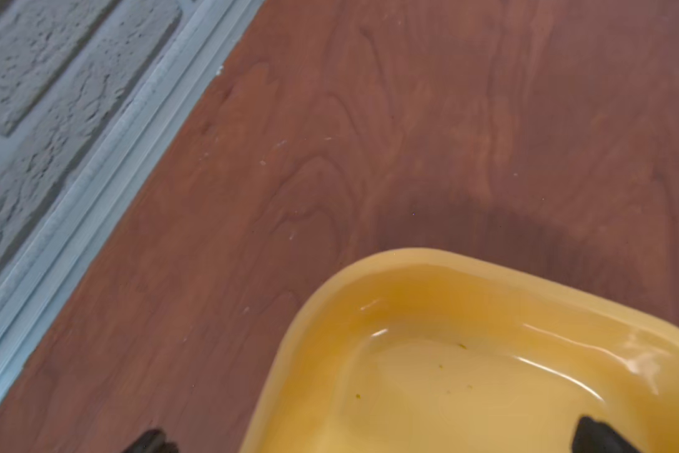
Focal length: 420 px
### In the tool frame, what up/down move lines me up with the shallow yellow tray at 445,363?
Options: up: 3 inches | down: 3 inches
down: 3 inches

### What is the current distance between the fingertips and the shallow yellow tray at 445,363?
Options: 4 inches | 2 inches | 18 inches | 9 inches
4 inches

